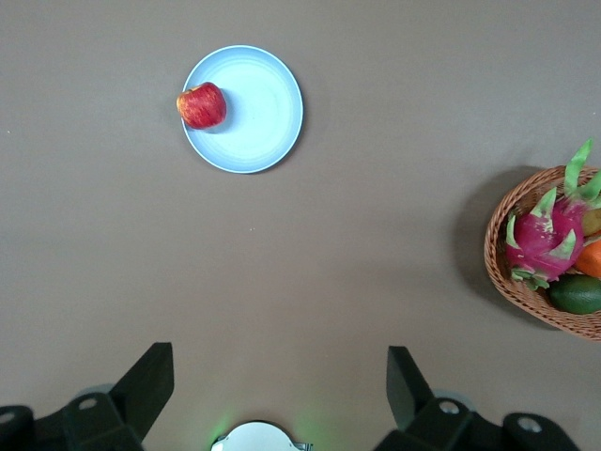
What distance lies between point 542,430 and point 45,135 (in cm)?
76.6

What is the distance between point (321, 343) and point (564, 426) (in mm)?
507

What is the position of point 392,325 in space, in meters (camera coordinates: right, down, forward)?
(0.165, 0.179, 0.676)

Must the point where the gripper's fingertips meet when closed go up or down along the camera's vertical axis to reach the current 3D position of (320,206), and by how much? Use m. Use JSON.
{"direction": "up", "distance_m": 0.103}

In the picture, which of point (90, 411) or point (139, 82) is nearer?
point (90, 411)

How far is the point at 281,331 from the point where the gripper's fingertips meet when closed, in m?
0.536

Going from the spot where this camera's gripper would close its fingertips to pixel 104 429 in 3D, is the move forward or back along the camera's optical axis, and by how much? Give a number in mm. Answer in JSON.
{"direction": "back", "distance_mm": 74}

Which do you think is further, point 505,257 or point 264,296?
point 264,296

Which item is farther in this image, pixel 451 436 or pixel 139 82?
pixel 139 82

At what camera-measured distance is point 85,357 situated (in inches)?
27.76

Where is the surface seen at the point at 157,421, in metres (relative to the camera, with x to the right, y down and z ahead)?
(-0.295, 0.386, 0.727)

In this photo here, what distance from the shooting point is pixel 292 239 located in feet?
2.128

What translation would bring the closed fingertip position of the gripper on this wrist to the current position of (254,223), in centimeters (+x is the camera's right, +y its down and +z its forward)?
(-7.7, -7.3, 48.1)

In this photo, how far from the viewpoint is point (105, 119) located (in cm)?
61.6

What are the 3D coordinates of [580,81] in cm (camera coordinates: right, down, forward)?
(44.9, -24.0, 58.5)

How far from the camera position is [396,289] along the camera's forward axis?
662 millimetres

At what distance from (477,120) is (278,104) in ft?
1.087

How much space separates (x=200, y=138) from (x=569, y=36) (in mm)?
613

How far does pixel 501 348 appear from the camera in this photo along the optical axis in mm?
680

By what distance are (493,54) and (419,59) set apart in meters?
0.119

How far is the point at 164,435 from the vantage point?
0.734 meters

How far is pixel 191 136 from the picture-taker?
0.598 metres

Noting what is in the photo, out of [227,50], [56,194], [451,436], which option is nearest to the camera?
[451,436]

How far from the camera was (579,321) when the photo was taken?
614 millimetres

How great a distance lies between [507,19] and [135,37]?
1.960 ft

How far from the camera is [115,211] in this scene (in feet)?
2.123

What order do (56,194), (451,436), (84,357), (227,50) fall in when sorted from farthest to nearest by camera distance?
1. (84,357)
2. (56,194)
3. (227,50)
4. (451,436)
